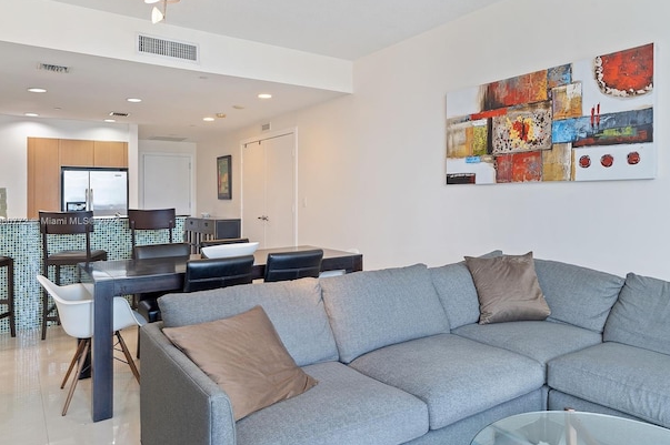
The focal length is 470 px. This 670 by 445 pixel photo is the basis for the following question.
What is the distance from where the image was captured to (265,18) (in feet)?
12.7

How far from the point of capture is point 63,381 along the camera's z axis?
3079 millimetres

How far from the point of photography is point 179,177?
30.9ft

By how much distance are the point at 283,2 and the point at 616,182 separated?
2.67 meters

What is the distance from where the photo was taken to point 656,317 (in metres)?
2.42

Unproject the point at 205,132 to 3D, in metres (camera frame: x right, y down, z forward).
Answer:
(-2.27, -1.57, 8.13)

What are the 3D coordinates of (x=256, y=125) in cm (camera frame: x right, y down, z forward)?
(-121, -148, 711)

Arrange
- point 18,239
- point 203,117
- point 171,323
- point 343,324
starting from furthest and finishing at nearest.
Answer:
point 203,117 > point 18,239 > point 343,324 > point 171,323

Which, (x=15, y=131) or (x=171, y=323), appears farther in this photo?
(x=15, y=131)

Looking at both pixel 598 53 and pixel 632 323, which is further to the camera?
pixel 598 53

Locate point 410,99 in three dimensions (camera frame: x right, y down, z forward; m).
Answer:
(0.72, -1.17, 4.42)

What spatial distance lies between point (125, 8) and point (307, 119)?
104 inches

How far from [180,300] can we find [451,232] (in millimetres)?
2650

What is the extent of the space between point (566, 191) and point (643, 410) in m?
1.68

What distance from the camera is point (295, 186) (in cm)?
620

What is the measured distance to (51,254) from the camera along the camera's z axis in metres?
4.45

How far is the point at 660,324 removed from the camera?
2392mm

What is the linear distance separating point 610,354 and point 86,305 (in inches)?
111

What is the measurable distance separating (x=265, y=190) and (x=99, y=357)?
4467mm

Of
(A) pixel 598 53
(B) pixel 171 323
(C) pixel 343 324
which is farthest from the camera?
(A) pixel 598 53

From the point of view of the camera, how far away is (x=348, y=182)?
17.2ft

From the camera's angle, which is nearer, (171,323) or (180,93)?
(171,323)

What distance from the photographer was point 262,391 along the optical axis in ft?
5.67
